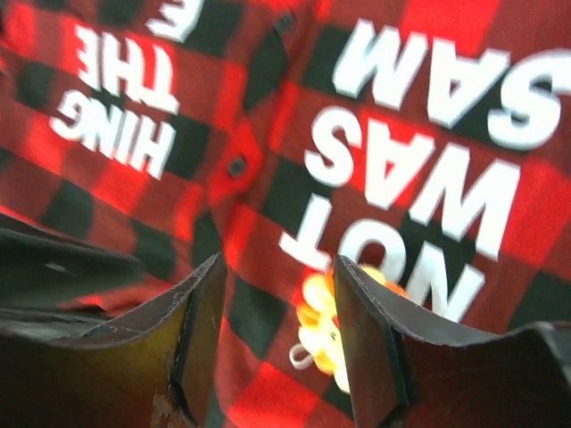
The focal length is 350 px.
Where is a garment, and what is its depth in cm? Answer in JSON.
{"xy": [278, 118], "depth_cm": 19.2}
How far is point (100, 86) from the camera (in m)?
0.246
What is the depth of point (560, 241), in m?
0.148
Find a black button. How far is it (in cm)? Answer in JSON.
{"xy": [236, 167], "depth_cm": 20.2}
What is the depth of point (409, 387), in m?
0.060
